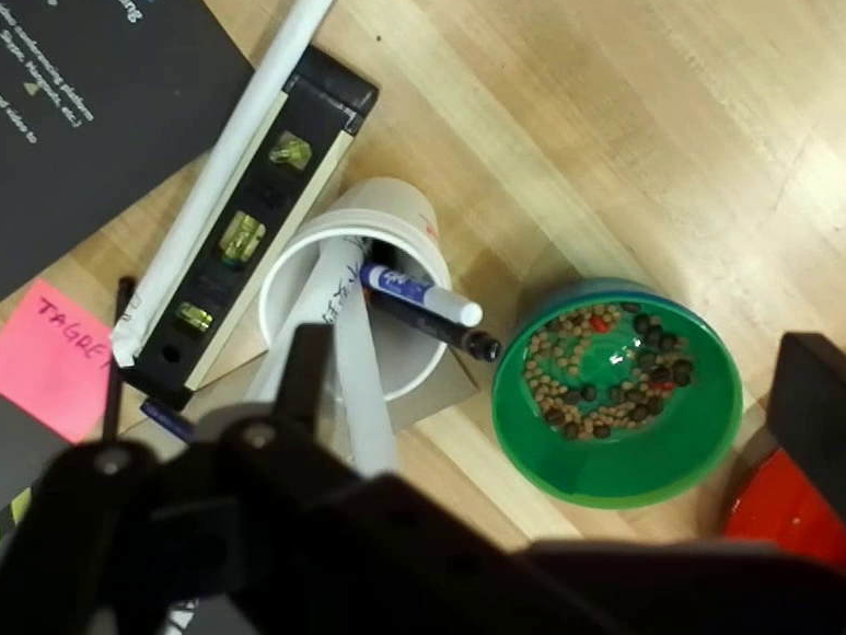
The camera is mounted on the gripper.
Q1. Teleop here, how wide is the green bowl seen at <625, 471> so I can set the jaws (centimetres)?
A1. 11.7

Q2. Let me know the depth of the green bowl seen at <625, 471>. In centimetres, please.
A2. 42.9

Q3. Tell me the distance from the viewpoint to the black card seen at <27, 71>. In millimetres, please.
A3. 383

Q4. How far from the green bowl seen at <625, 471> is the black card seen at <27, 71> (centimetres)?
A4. 36.2

